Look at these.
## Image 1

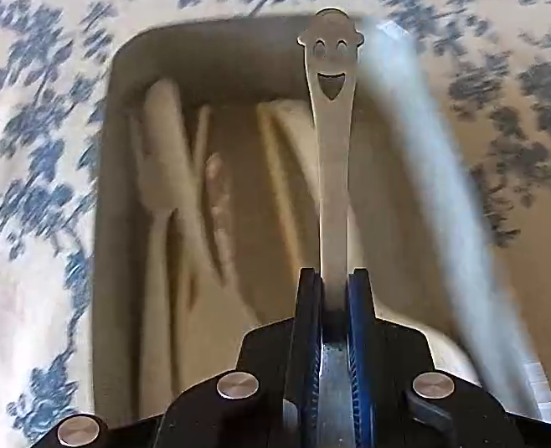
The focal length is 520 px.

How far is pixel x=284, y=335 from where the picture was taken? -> 0.102 m or so.
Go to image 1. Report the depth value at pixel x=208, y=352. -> 0.178 m.
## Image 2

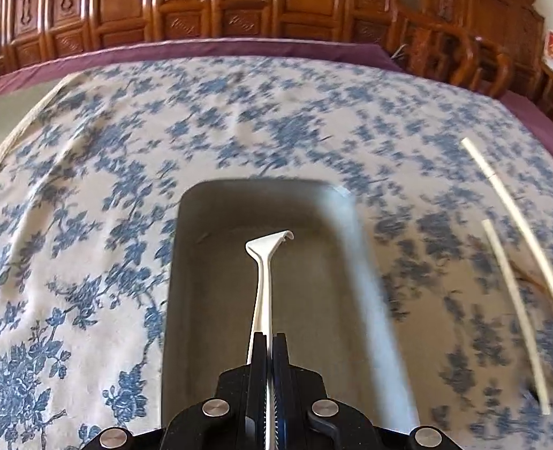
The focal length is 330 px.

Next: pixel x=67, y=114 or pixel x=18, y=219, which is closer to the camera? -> Pixel x=18, y=219 is the nearer one.
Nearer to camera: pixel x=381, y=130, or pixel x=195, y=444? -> Pixel x=195, y=444, by the look of it.
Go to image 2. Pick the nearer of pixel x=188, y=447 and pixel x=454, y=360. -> It's pixel x=188, y=447.
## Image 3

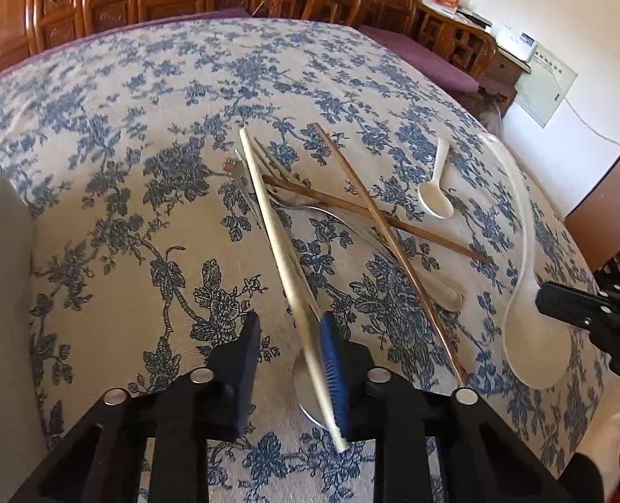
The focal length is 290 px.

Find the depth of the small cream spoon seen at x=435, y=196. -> Somewhere near 0.222 m.
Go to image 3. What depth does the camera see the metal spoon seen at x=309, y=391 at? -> The metal spoon seen at x=309, y=391 sits about 0.127 m away.
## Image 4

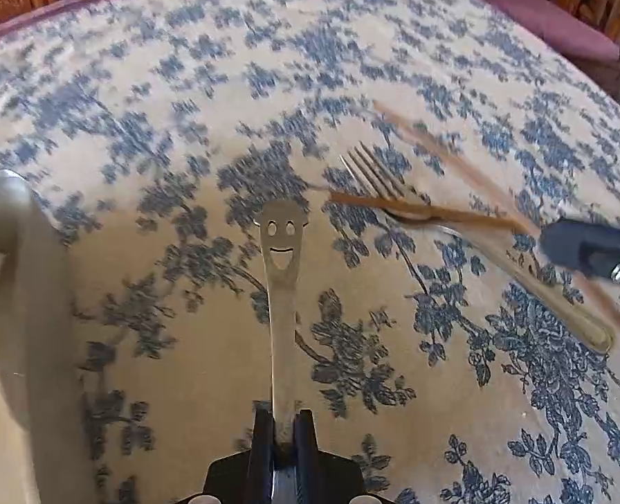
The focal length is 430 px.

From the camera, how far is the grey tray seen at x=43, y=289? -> Its depth is about 0.147 m.
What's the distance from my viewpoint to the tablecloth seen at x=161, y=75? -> It's about 0.317 m away.
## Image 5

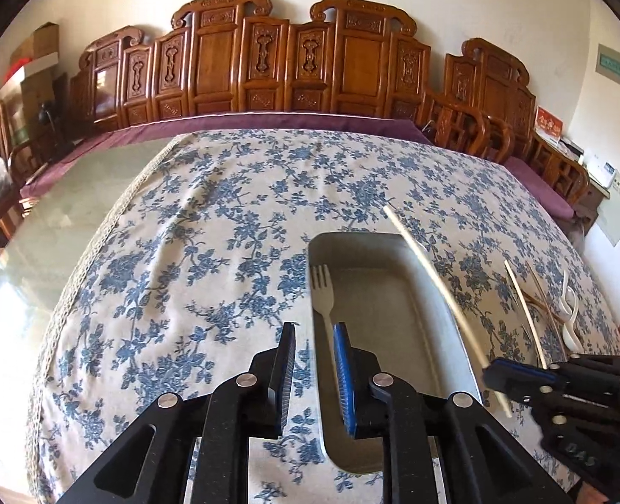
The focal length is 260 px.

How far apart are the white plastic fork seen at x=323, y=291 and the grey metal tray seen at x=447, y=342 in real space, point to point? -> It's about 0.130 m.
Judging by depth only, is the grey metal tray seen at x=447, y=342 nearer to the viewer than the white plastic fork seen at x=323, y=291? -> Yep
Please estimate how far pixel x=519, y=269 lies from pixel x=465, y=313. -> About 0.171 m.
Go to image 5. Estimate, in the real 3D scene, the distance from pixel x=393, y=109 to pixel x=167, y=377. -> 1.350 m
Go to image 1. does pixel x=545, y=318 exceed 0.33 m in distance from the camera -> Nope
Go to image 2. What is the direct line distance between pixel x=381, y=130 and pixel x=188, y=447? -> Around 0.436 m.
